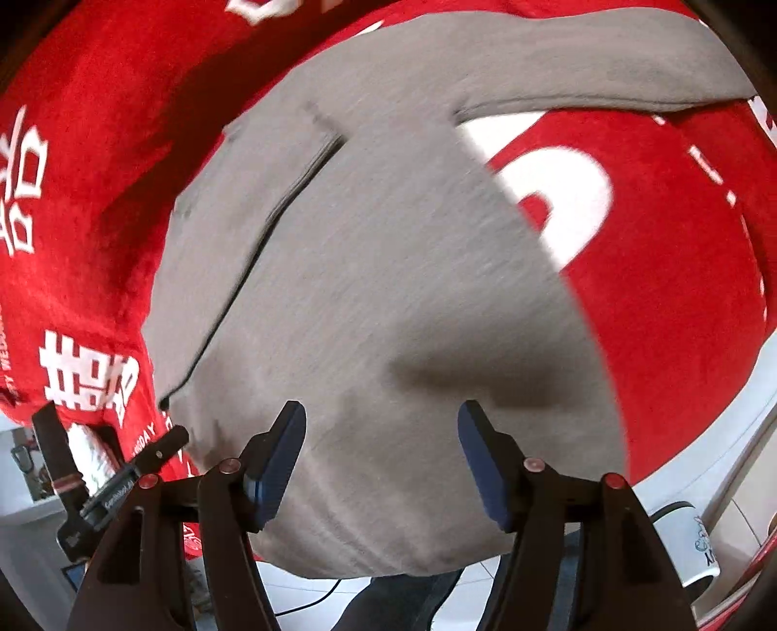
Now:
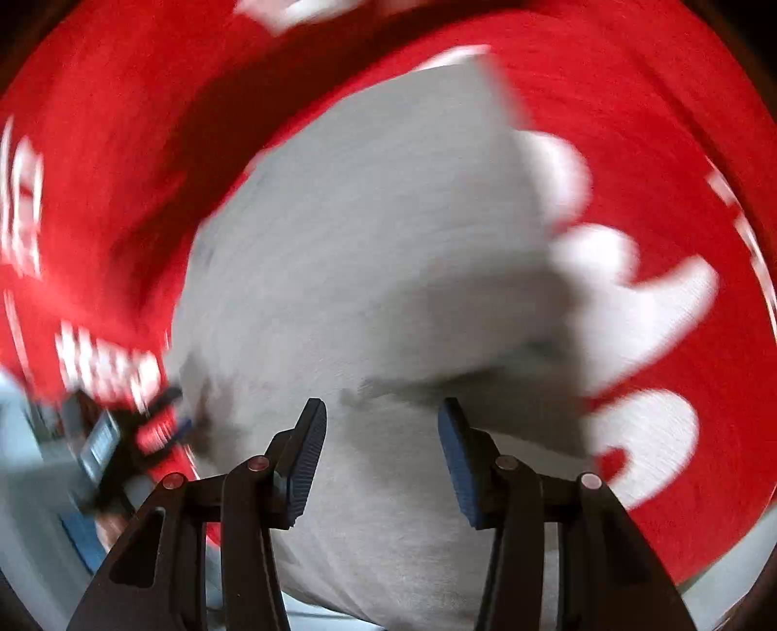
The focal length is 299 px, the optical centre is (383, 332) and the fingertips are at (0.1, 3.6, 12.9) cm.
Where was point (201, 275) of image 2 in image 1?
[180, 235]
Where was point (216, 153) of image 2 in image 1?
[197, 123]
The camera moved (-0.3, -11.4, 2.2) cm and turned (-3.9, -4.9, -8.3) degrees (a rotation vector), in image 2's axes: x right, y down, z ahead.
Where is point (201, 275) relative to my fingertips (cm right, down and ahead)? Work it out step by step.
In image 1: (180, 235)
Lens distortion: too large to triangulate
Depth by eye ≈ 27.5 cm
Right of the camera ≈ -19.6 cm
Down from the camera ≈ -6.1 cm
Offset = (right, down, depth) - fingertips = (-19.6, -6.1, 27.5) - (0.1, 3.6, 12.9) = (-19.7, -9.7, 14.6) cm
Between the fingers? no
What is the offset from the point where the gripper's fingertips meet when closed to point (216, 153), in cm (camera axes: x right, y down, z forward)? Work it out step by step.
In image 1: (197, 123)
Lens distortion: too large to triangulate
Depth by eye ≈ 20.1 cm
Right of the camera ≈ -14.9 cm
Down from the camera ≈ -16.0 cm
Offset = (right, down, depth) - fingertips = (-14.9, -16.0, 20.1) - (0.1, 3.6, 12.9) = (-15.0, -19.6, 7.2) cm
Between the fingers? no
